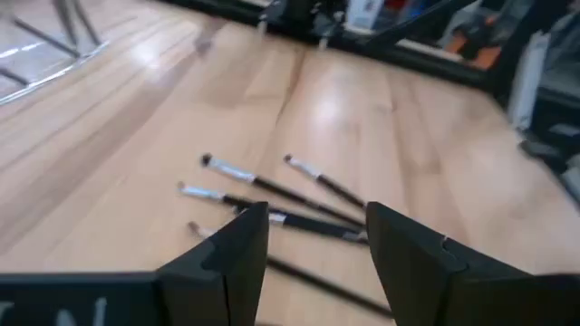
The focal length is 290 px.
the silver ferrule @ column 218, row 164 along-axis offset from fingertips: 5.0 in
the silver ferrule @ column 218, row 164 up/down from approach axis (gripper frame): 1.0 in down
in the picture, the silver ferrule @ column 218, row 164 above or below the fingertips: above
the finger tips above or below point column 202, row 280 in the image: above
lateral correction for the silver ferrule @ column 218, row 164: 2.8 in left
